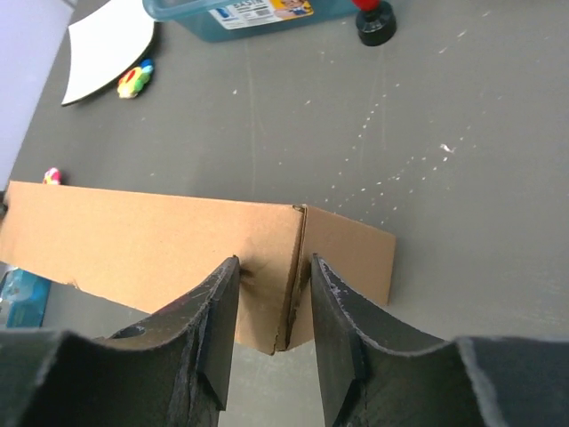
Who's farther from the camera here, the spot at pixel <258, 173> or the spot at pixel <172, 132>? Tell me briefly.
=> The spot at pixel <172, 132>, by depth.
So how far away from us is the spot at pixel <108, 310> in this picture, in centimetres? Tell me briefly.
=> Looks like 44.3 cm.
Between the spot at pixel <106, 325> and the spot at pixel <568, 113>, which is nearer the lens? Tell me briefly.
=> The spot at pixel <568, 113> is the nearer one.
